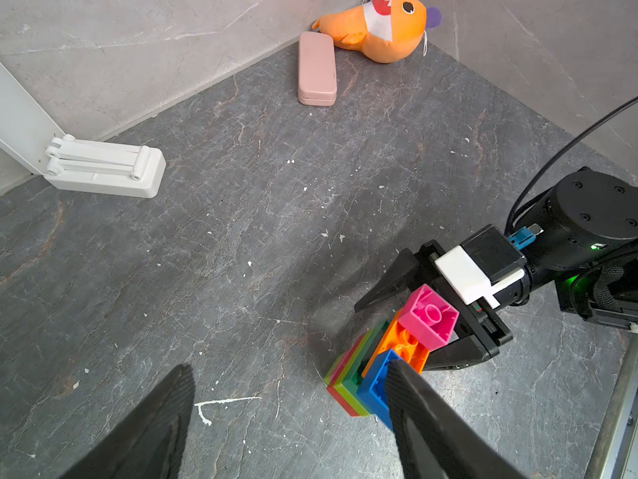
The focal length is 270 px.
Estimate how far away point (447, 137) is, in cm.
49.0
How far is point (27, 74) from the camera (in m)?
0.326
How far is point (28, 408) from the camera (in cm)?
26.8
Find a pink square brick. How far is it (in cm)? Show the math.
Position in the image: (428, 316)
Opposite edges: (414, 336), (445, 300)
Size in pixels = sqrt((445 - 414)**2 + (336 - 300)**2) = 48 px
Physical size ~ 3.5 cm
Depth = focal length * physical size / size in pixels = 270 * 3.5 / 48 = 19.7 cm
